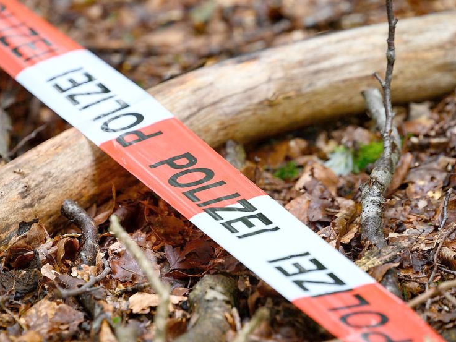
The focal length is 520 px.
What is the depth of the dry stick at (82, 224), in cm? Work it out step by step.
Edges: (68, 199), (92, 265)
True span ~ 34.2 cm
Span in the image = sqrt((92 - 68)**2 + (265 - 199)**2) = 70 px
Distance from the camera = focal length * true span / span in the image = 520 * 34.2 / 70 = 254.1 cm
